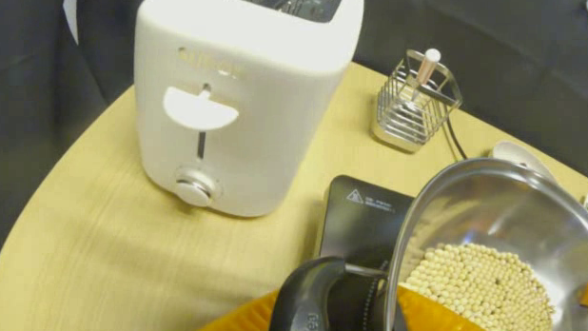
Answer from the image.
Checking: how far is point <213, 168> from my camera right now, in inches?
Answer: About 8.5 inches
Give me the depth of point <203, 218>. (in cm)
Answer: About 26.0 centimetres
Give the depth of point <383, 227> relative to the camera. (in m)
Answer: About 0.227 metres
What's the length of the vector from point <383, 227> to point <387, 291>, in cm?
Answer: About 11.7 centimetres
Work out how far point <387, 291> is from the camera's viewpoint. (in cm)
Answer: About 11.5 centimetres
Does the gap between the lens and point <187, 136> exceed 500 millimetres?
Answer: No
